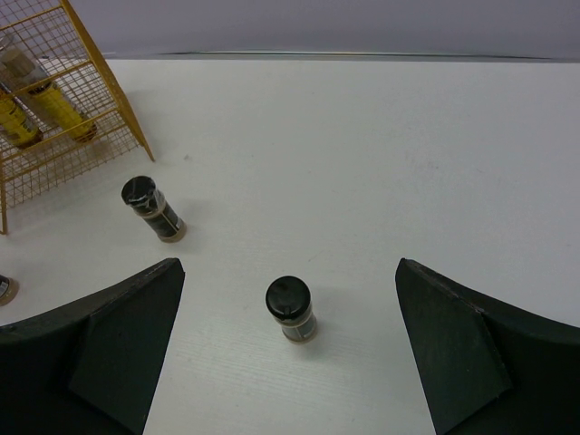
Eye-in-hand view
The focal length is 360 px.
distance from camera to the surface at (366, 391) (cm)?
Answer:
36.2 cm.
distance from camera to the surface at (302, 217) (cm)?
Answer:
48.6 cm.
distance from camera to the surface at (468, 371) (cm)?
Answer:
8.7 cm.
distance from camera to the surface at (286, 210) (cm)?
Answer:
49.5 cm.
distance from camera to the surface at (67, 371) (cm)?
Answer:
7.5 cm.
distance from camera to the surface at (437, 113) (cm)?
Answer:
55.2 cm.
